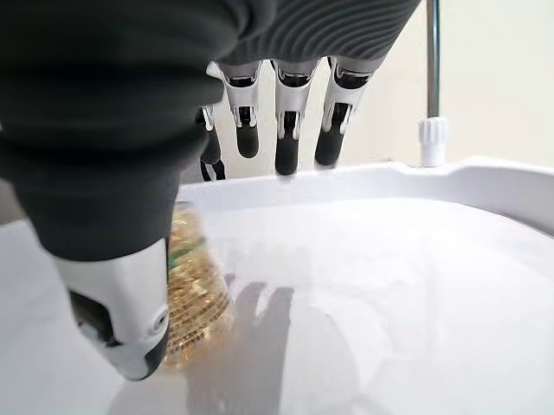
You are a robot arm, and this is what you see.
If I'm looking through this camera, how far away is the spot at pixel column 348, row 400? Give it in centimeters. Roughly is fine.
Answer:
The distance between the camera and the spot at pixel column 348, row 400 comes out to 11 cm.
Tell me the distance from the viewpoint to the spot at pixel column 325, row 400. Give it in centimeters. Roughly is fine.
Answer:
Looking through the camera, the spot at pixel column 325, row 400 is about 11 cm away.
Taking depth into account, what's the distance between the spot at pixel column 325, row 400 and the spot at pixel column 348, row 400? Give it in centimeters. Roughly is fine.
Answer:
The estimated distance from the spot at pixel column 348, row 400 to the spot at pixel column 325, row 400 is 1 cm.
Could you check if the spot at pixel column 351, row 162 is closer to the camera than 100 cm? Write 1 for yes and 0 for no.
Answer:
1
I'm trying to figure out how much farther back the spot at pixel column 99, row 341 is than the spot at pixel column 19, row 119. Any idea? Give it in centimeters. Roughly is fine.
Answer:
The spot at pixel column 99, row 341 is more remote from the camera than the spot at pixel column 19, row 119 by 2 cm.
Can you estimate how far the spot at pixel column 72, row 225 is from the spot at pixel column 351, row 162? Give it in centimeters. Roughly is fine.
Answer:
The Euclidean distance from the spot at pixel column 351, row 162 to the spot at pixel column 72, row 225 measures 60 cm.
